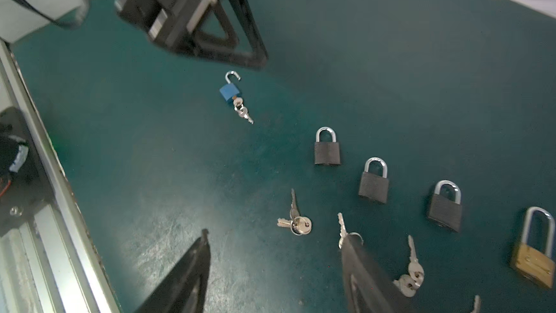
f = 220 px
To keep the silver key at pixel (477, 306) in the shot while discarding one half, right or left, which half goes? left
Viewed upside down, would the black padlock at pixel (445, 210) look lower in the photo than the silver key at pixel (477, 306)? yes
